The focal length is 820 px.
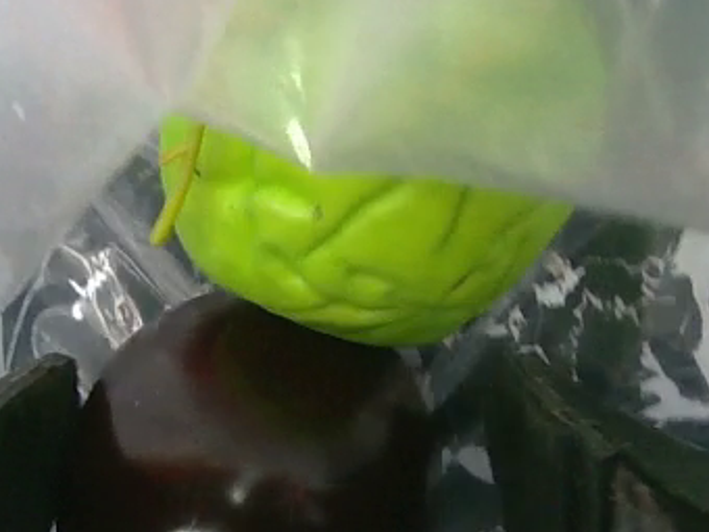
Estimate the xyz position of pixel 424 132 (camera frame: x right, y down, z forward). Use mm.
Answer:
(11, -21, 132)

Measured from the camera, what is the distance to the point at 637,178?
0.471 ft

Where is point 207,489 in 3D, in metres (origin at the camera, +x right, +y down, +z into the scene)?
(-0.021, 0.032, 0.115)

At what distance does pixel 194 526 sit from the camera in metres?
0.113

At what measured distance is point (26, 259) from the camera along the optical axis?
212mm

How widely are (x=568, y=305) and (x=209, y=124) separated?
2.84 inches

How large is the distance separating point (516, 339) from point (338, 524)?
0.056 metres

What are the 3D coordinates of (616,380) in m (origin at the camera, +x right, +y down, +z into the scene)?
(0.047, 0.021, 0.148)

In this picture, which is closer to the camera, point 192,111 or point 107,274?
point 192,111

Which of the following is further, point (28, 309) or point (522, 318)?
point (28, 309)

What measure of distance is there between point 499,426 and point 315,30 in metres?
0.071

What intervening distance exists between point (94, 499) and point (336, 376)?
4.1 centimetres

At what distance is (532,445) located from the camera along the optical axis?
11.6 cm

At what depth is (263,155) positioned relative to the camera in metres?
0.121

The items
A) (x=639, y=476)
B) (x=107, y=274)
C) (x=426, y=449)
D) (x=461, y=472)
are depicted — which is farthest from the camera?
(x=107, y=274)

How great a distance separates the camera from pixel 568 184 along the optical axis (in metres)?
0.145

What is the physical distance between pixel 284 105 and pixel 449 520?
0.299ft

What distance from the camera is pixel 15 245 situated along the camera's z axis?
0.210 m

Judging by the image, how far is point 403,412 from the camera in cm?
13.5

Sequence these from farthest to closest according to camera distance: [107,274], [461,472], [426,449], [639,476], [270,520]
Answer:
[107,274]
[461,472]
[426,449]
[270,520]
[639,476]

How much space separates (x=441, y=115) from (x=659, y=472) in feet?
0.222

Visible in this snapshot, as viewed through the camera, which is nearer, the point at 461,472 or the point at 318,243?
the point at 318,243

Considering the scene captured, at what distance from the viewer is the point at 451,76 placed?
134 millimetres
